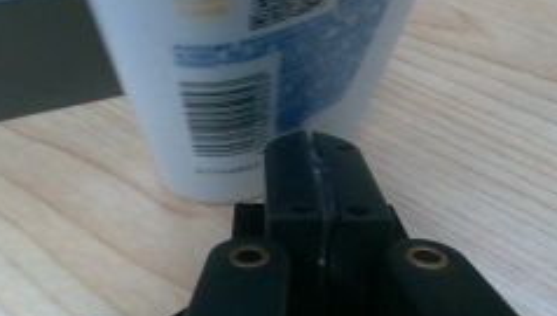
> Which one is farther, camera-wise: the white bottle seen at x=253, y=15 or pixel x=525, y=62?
Pixel x=525, y=62
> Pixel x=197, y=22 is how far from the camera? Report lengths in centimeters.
7.4 cm
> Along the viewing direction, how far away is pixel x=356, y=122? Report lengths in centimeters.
12.9 cm
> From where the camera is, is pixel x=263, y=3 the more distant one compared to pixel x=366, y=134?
No
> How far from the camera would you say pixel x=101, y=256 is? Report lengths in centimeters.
12.1 cm
